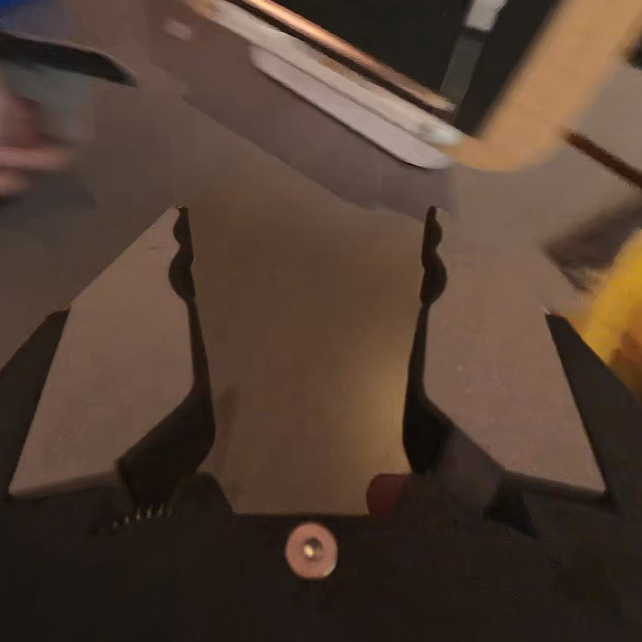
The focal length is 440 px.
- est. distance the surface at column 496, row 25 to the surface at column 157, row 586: 334 mm
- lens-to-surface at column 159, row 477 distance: 72 mm
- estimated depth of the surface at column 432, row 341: 85 mm
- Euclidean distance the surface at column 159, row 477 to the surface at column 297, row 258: 293 mm
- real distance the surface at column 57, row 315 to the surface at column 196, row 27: 472 mm
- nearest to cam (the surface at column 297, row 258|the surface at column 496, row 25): the surface at column 496, row 25
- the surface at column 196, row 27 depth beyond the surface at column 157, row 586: 374 mm
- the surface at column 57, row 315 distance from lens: 88 mm
